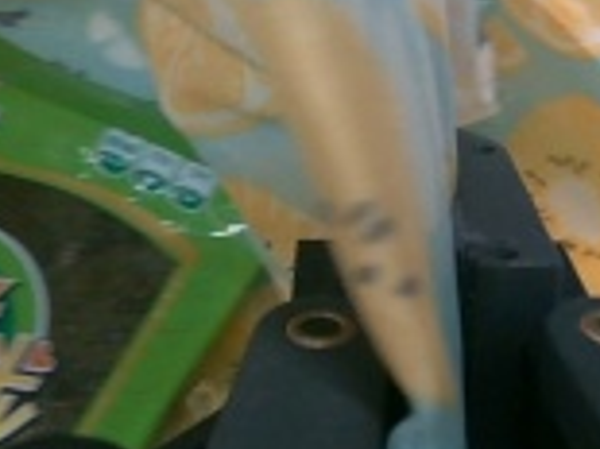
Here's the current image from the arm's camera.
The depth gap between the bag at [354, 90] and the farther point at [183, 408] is 0.090 m.
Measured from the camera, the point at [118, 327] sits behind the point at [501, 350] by 0.094 m.
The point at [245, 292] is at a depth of 0.171 m.
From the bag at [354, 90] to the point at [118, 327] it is 0.110 m.
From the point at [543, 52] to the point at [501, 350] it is 0.109 m.
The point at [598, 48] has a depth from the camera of 0.162 m.
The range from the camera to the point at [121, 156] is 0.184 m.
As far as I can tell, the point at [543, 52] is 0.169 m from the camera.
